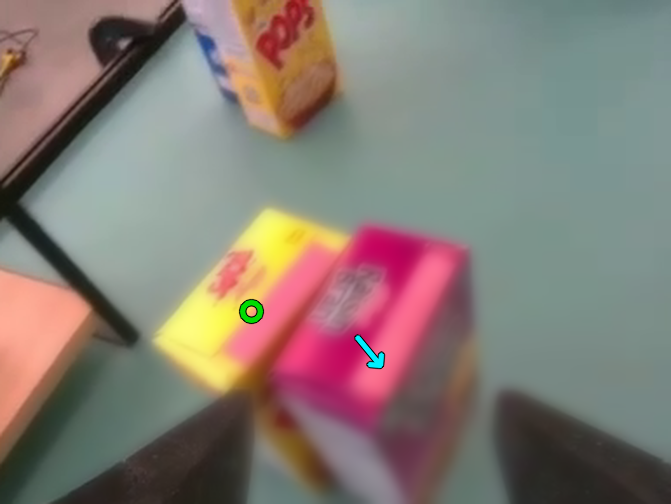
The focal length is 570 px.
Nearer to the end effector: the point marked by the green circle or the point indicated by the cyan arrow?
Of the two candidates, the point indicated by the cyan arrow and the point marked by the green circle, the one nearest the TCP is the point indicated by the cyan arrow.
